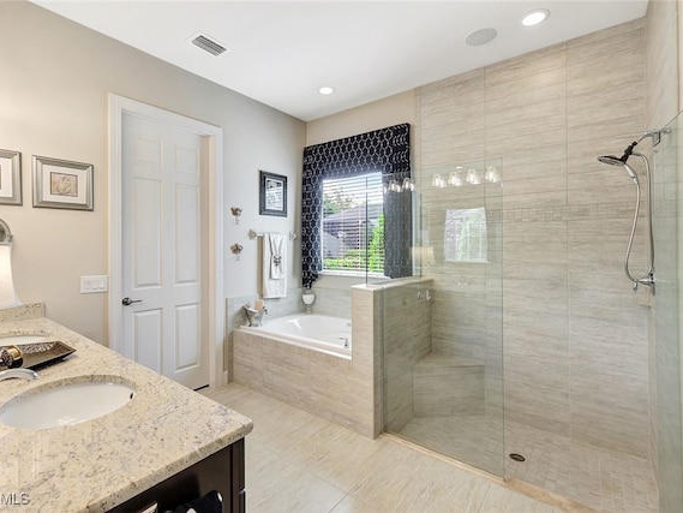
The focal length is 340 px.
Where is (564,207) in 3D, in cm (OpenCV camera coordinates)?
(157, -35, 244)

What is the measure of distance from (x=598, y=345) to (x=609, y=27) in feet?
6.95

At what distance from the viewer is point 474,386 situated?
99.9 inches

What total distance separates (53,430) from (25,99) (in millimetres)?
2204

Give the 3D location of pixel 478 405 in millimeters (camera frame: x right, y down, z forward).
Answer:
(981, 1072, 2479)

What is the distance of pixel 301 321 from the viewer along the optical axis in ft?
12.0

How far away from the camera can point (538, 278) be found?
8.39 ft

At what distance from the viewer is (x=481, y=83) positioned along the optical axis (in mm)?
2803

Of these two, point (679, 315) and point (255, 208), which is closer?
point (679, 315)

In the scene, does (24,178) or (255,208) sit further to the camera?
(255,208)

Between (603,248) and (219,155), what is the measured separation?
3.09 m

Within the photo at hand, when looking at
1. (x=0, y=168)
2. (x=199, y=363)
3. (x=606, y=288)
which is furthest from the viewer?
(x=199, y=363)

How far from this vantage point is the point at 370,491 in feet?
6.08

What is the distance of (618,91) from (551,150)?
48 centimetres

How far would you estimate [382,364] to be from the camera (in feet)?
8.01

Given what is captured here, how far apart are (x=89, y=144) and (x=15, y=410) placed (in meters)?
1.93

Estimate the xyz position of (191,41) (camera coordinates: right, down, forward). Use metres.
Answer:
(-1.08, -1.55, 2.41)

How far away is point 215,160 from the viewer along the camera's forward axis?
3044 millimetres

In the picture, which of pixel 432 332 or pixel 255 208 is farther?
pixel 255 208

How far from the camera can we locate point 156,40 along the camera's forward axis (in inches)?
94.6

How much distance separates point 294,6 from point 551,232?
90.1 inches

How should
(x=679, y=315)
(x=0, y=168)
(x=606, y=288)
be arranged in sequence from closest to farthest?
(x=679, y=315), (x=0, y=168), (x=606, y=288)

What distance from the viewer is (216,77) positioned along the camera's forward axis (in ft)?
9.59
